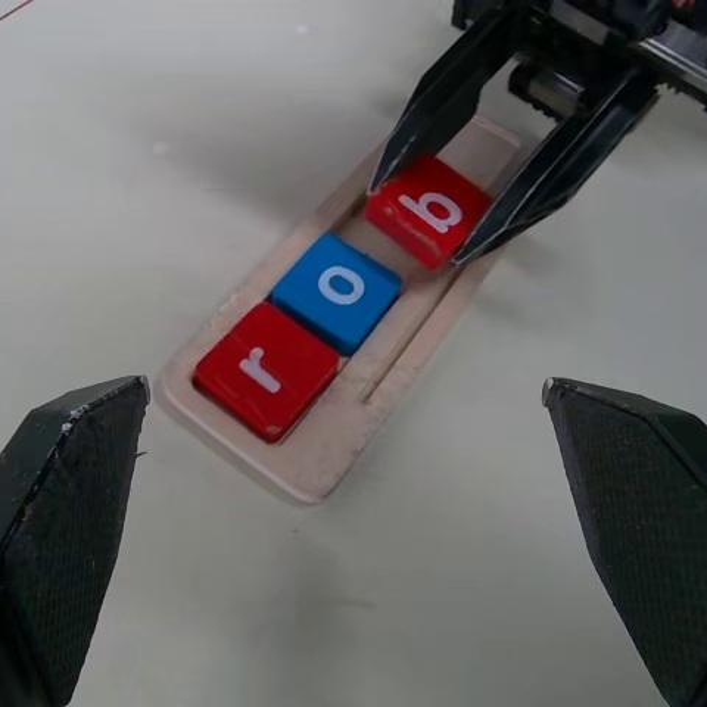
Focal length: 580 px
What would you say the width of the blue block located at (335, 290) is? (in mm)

31 millimeters

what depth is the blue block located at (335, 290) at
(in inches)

7.0 inches

